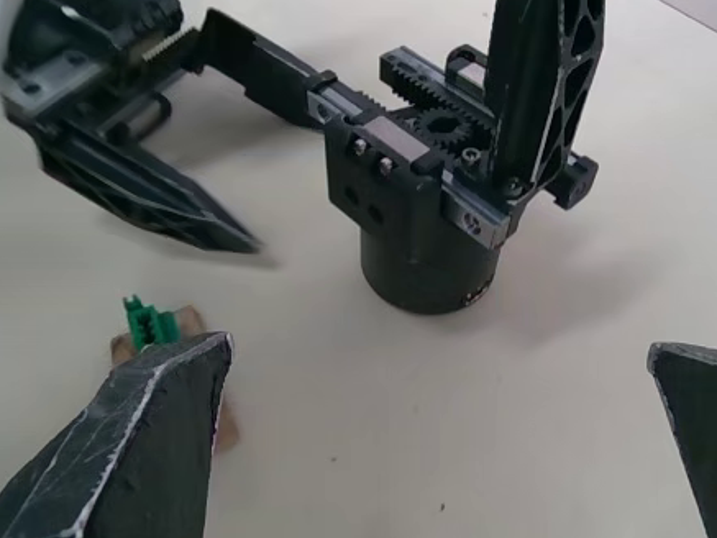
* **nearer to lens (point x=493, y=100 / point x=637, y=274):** Point x=493, y=100
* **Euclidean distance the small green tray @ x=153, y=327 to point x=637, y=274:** 151 mm
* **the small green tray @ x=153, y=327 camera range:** 178 mm
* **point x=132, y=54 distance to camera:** 220 mm
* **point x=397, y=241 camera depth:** 181 mm
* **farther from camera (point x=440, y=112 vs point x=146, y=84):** Point x=146, y=84
